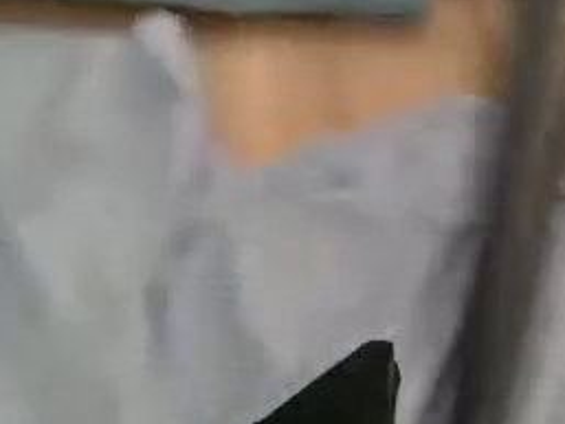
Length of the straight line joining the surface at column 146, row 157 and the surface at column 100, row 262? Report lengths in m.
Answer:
about 0.054m
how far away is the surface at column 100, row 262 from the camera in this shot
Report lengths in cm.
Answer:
about 33.2cm
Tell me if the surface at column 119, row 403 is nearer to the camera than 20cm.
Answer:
no
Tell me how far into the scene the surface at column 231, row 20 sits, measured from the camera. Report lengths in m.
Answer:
about 0.382m
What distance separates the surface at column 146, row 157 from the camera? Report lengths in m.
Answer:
about 0.351m
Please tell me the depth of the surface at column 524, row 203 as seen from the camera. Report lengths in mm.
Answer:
about 332mm
